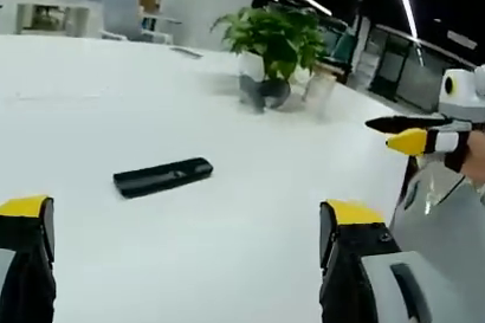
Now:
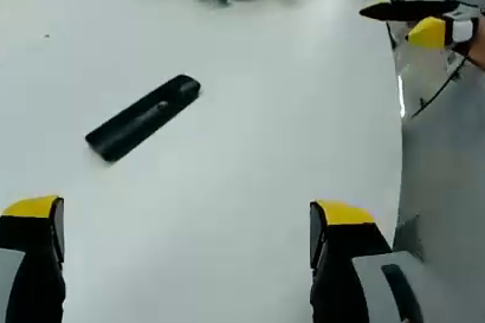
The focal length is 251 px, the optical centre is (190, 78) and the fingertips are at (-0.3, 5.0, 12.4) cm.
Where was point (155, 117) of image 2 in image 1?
[171, 180]
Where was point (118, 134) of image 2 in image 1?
[138, 182]
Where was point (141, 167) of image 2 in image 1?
[149, 212]
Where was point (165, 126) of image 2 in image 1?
[177, 188]
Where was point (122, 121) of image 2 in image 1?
[143, 174]
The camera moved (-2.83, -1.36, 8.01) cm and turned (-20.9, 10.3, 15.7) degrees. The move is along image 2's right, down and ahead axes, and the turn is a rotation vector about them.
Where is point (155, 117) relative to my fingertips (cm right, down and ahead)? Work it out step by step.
Same point in image 1: (171, 180)
Lens distortion: too large to triangulate
Depth by eye ≈ 27.1 cm
Right of the camera = (x − centre x) × depth / focal length = (155 − 190) × 27.1 / 251 = -3.8 cm
Down from the camera = (y − centre y) × depth / focal length = (117 − 78) × 27.1 / 251 = 4.2 cm
Offset = (right, down, depth) − fingertips = (-3.8, 4.2, 27.1) − (-0.3, 5.0, 12.4) = (-3.5, -0.8, 14.7) cm
Would the fingertips close on that exact spot? no
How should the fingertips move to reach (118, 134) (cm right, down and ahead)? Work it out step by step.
Same point in image 1: (138, 182)
Lens distortion: too large to triangulate
Depth by eye ≈ 24.1 cm
Right of the camera ≈ -7.2 cm
Down from the camera ≈ 5.6 cm
Offset = (right, down, depth) − fingertips = (-7.2, 5.6, 24.1) − (-0.3, 5.0, 12.4) = (-6.9, 0.6, 11.7) cm
Would the fingertips close on that exact spot? no
